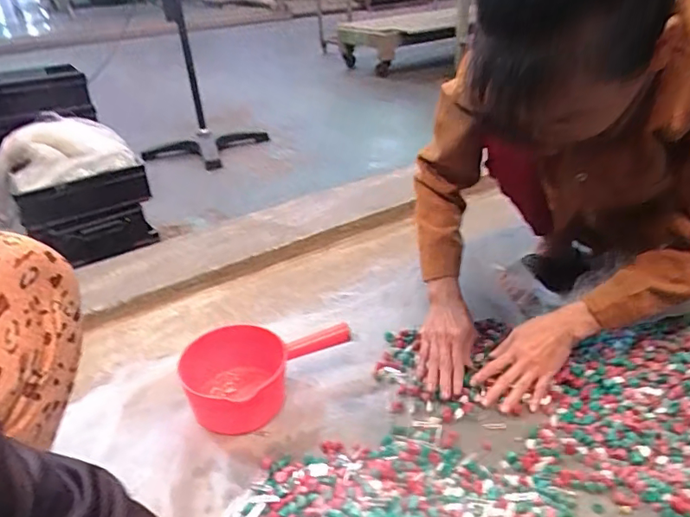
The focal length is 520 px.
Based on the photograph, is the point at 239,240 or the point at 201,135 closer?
the point at 239,240

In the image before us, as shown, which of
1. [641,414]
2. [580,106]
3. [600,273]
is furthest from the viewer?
[600,273]

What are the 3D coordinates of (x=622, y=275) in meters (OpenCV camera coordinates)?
(0.384, 0.023, 0.715)

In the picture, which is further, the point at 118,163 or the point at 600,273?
the point at 118,163

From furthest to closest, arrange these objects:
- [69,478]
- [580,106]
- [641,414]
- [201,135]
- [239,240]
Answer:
[201,135], [239,240], [641,414], [580,106], [69,478]

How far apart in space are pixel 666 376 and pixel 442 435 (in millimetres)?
320

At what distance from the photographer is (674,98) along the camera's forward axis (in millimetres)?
572

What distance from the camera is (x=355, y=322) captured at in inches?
35.21

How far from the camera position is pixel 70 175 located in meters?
1.374

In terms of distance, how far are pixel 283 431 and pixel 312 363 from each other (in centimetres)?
13.5

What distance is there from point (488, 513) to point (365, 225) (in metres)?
0.982

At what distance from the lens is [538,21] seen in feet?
1.428

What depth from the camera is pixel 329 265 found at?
1.314 meters

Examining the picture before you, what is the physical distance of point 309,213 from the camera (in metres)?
1.412

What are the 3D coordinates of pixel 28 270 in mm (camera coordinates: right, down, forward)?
(-255, 9, 415)

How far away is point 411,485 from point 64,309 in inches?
16.95

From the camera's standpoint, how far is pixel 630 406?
697 millimetres

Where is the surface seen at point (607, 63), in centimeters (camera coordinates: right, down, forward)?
(24.3, -18.1, 47.8)

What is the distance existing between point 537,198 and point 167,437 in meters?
0.663

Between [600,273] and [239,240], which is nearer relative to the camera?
[600,273]

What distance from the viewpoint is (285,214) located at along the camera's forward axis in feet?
4.672

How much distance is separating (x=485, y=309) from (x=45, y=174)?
112.3cm

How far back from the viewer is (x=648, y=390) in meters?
0.704
